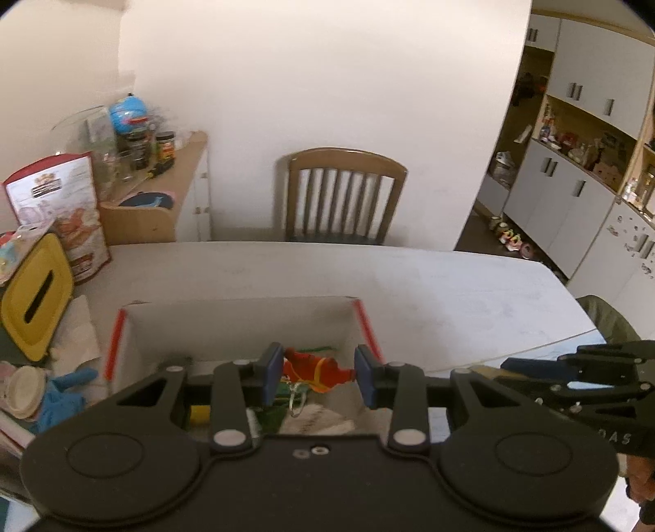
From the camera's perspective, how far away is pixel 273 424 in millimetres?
293

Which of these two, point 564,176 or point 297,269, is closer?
point 297,269

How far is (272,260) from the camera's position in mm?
563

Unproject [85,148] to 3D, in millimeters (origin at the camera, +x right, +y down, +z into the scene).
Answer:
(-574, -318, 525)

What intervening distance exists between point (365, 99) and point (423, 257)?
0.74m

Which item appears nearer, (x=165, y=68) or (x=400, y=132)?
(x=165, y=68)

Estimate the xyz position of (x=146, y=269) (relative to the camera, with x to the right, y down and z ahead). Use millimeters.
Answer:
(-318, -18, 491)

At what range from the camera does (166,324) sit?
32.2cm

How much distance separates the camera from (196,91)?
2.838 ft

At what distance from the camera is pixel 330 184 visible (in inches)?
45.45

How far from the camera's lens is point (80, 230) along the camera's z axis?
1.281ft

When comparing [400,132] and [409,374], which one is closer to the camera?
[409,374]

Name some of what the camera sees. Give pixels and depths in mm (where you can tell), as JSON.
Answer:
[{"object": "blue cloth", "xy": [62, 399]}, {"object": "yellow tissue holder", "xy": [35, 303]}, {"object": "table", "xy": [450, 295], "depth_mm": 566}, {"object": "red box", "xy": [371, 338]}]

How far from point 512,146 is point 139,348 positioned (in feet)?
10.78

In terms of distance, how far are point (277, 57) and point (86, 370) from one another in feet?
3.46

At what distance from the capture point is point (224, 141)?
1.02 metres

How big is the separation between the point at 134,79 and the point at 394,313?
1125 mm

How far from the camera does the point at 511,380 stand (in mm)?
157
